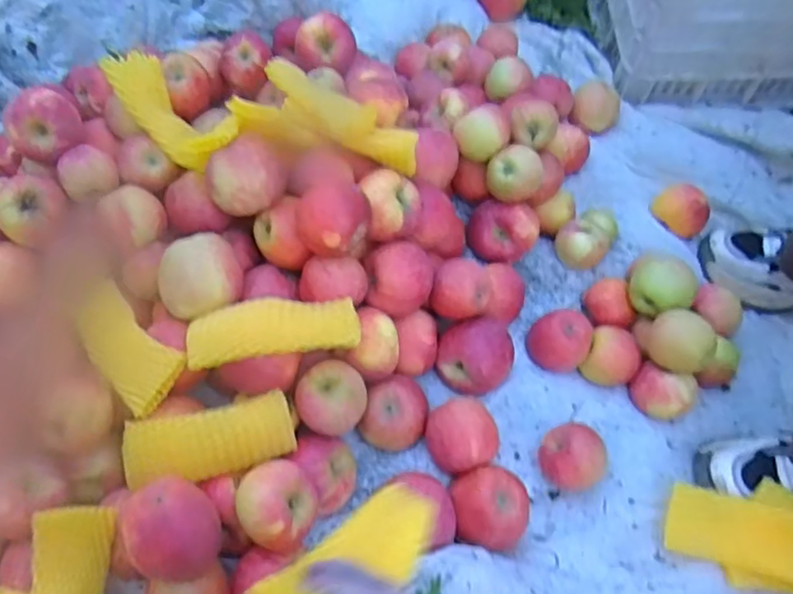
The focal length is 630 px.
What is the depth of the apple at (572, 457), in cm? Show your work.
Endpoints: (572, 421), (572, 492)
Real span: about 7.3 cm
Span in pixels = 492 - 421 = 71 px
Depth = focal length * real span / span in pixels = 630 * 7.3 / 71 = 64.8 cm
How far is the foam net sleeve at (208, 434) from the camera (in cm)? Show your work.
Endpoints: (122, 460), (294, 423)
Real span: about 16.0 cm
Span in pixels = sqrt((294 - 122)^2 + (460 - 423)^2) = 176 px
Depth = focal length * real span / span in pixels = 630 * 16.0 / 176 = 57.3 cm
